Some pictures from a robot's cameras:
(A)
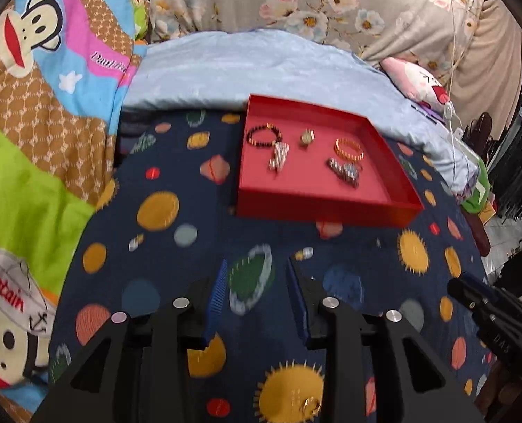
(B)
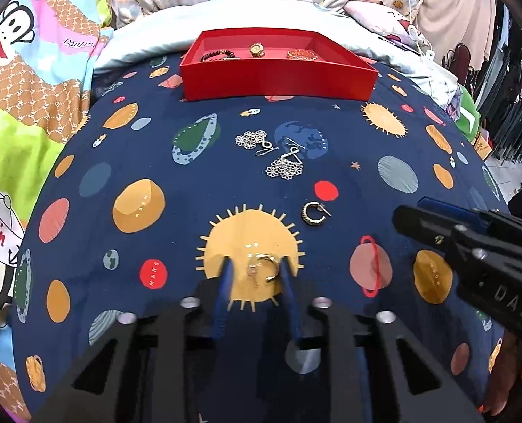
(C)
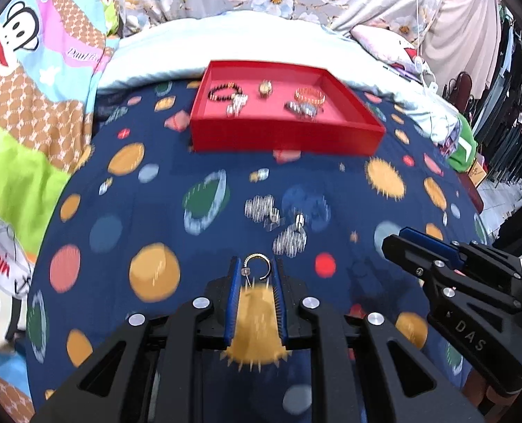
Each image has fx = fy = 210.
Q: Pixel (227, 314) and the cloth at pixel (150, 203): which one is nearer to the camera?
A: pixel (227, 314)
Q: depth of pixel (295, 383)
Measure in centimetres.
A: 11.8
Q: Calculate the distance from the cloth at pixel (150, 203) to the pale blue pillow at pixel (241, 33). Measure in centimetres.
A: 74.8
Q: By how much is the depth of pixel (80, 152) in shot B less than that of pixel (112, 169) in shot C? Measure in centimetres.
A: 3.5
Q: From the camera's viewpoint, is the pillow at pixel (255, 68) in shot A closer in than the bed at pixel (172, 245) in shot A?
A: No.
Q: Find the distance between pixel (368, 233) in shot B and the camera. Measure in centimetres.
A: 14.2
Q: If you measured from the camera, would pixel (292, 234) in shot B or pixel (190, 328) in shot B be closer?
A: pixel (190, 328) in shot B
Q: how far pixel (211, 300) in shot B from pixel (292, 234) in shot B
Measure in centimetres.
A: 7.4
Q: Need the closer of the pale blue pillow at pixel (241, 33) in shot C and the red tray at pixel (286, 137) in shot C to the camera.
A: red tray
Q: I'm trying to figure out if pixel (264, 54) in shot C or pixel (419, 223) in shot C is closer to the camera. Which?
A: pixel (419, 223) in shot C
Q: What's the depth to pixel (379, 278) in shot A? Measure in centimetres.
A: 21.2
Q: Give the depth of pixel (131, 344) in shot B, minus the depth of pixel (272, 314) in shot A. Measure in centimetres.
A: -12.6
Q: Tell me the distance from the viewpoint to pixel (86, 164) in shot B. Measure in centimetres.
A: 16.6
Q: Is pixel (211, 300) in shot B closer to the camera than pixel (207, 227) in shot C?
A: Yes.
